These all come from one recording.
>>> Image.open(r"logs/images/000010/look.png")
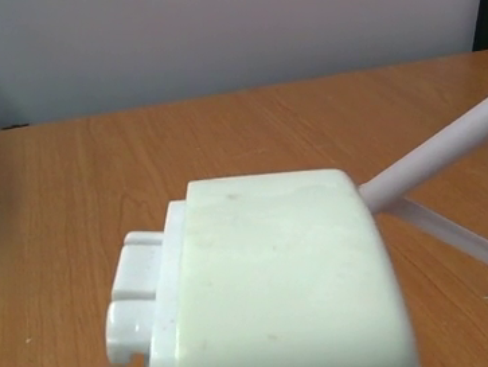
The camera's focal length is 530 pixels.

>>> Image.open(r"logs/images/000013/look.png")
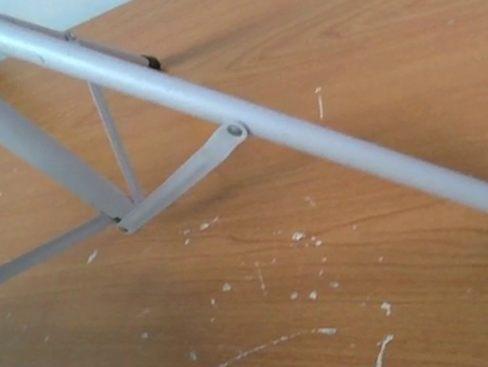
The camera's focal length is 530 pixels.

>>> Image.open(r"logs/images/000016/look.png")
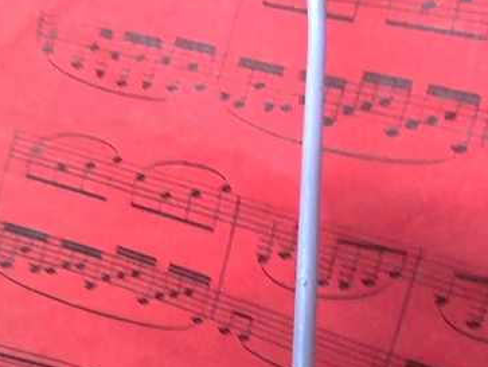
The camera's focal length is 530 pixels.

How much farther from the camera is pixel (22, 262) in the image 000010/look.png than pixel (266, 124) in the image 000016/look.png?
0.279 metres.
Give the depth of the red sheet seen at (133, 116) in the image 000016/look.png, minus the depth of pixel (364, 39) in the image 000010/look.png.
-0.632 metres.
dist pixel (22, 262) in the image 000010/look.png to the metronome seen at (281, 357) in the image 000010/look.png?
0.378 metres.
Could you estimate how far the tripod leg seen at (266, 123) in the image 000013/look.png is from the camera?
0.221 metres.
